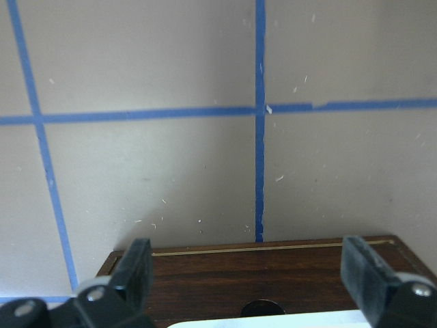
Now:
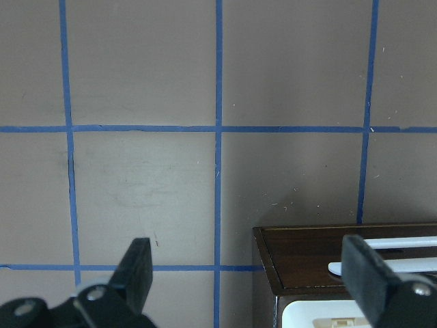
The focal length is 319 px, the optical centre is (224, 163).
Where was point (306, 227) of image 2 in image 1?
[183, 250]
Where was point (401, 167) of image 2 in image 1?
[317, 163]
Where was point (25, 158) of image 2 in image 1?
out of view
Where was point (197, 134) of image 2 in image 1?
[9, 129]
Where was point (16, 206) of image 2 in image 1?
out of view
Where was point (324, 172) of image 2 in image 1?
[203, 175]
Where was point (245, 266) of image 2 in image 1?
hidden
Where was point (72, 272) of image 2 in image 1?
out of view
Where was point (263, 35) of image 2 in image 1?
out of view
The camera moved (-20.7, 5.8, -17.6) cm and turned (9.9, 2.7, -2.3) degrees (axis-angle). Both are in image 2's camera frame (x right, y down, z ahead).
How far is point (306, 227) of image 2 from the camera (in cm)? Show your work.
In image 1: (183, 250)
Lens distortion: small
With the camera's turn undone = (183, 250) rotated by (-9.9, -2.7, 2.3) degrees = (159, 312)
Disparity in x = 159 - 306 = -147 px
Pixels from centre = 159 - 224 = -65 px
Depth = (focal length * move right - pixels from centre * move ahead) / disparity = (319 * (-20.7) - (-65) * (-17.6)) / (-147) = (-6603.3 - 1144) / (-147) = -7747.3 / (-147) = 52.7 cm
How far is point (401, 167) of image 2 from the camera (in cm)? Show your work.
In image 1: (317, 163)
Lens distortion: small
With the camera's turn undone = (317, 163) rotated by (-9.9, -2.7, 2.3) degrees = (301, 222)
Disparity in x = 301 - 401 = -100 px
Pixels from centre = 301 - 224 = 77 px
Depth = (focal length * move right - pixels from centre * move ahead) / disparity = (319 * (-20.7) - 77 * (-17.6)) / (-100) = (-6603.3 - (-1355.2)) / (-100) = -5248.1 / (-100) = 52.5 cm
